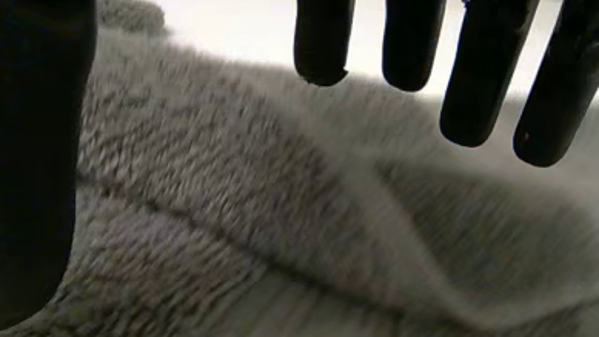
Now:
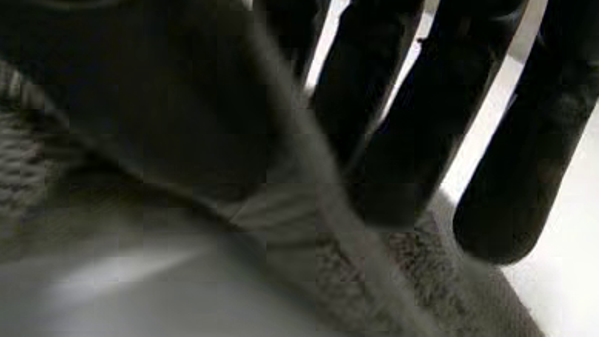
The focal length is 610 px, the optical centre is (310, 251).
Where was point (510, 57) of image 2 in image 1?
out of view
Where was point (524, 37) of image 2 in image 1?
out of view
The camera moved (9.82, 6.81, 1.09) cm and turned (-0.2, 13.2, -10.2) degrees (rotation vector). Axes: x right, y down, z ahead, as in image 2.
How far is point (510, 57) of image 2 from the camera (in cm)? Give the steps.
Match in image 1: out of view, so can't triangulate
Depth by eye ≈ 57.5 cm
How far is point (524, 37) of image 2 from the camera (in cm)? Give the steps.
Match in image 1: out of view, so can't triangulate
Depth by eye ≈ 57.3 cm
